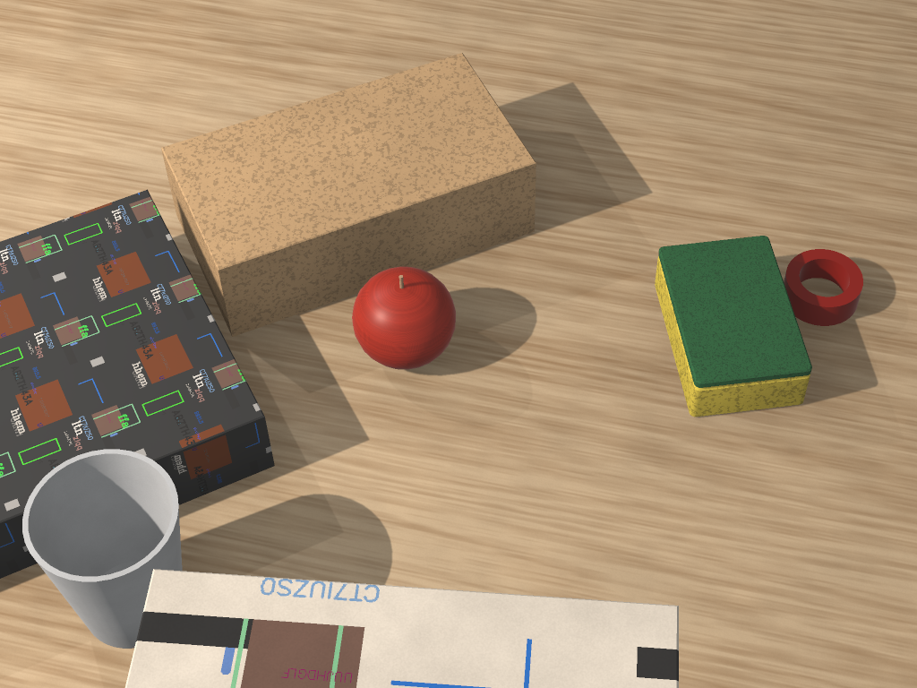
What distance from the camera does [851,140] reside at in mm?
1116

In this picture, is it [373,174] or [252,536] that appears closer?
[252,536]

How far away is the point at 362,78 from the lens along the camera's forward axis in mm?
1165

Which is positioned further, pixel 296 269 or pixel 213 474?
pixel 296 269

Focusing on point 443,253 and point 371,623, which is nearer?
point 371,623

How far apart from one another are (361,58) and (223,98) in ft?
0.351

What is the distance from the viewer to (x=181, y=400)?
922 millimetres

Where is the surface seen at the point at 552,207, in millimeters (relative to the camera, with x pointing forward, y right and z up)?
(1082, 64, 93)

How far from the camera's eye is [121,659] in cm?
87.9

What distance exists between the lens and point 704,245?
101.0cm

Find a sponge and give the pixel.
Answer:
[732, 326]

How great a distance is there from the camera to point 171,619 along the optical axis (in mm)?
571

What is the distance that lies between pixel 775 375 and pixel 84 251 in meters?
0.433

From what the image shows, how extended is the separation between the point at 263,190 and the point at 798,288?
1.133ft

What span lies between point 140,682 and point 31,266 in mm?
489

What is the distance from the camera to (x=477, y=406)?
98.1 cm

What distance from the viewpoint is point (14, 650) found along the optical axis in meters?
0.883

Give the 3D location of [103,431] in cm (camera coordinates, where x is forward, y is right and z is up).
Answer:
(91.0, -20.4, -5.0)

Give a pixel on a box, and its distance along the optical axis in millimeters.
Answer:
[350, 191], 1003 millimeters
